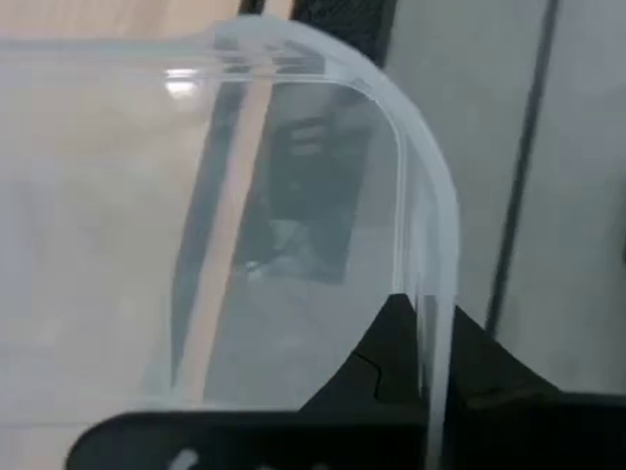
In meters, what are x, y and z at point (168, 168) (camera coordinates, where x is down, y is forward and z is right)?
(-0.039, 0.282, -0.084)

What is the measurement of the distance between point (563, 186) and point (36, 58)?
2.052 metres

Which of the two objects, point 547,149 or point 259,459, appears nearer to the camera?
point 259,459

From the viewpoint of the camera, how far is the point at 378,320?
8.8 centimetres

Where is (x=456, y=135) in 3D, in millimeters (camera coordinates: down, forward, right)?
(-350, 1592, 504)

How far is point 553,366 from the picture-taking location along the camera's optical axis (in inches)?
77.24

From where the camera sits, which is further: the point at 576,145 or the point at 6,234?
the point at 576,145

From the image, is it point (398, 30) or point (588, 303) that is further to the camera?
point (588, 303)

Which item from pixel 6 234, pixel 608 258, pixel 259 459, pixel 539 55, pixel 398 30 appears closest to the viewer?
pixel 259 459

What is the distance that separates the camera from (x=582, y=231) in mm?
1988

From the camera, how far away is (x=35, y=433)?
0.913 ft

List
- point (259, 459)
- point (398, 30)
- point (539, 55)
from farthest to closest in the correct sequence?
point (539, 55) → point (398, 30) → point (259, 459)

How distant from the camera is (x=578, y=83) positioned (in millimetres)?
1906

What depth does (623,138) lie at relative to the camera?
2.101 metres

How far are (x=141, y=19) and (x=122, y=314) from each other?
0.582ft

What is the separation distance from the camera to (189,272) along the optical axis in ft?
0.945

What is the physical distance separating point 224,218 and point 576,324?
2.180 metres

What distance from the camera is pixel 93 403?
28.4cm

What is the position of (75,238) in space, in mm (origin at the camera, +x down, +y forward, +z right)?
(2, 272, -132)

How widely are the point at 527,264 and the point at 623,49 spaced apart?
1179 millimetres

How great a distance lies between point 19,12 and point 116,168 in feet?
0.311

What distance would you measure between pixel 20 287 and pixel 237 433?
0.276 metres

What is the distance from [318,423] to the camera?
0.112ft
